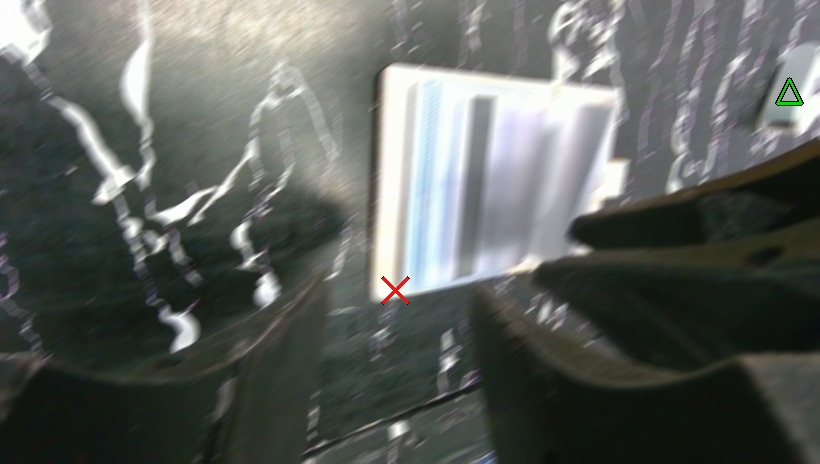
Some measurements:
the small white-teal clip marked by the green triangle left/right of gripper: right
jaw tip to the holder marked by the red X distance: 5 cm
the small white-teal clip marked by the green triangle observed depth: 34 cm
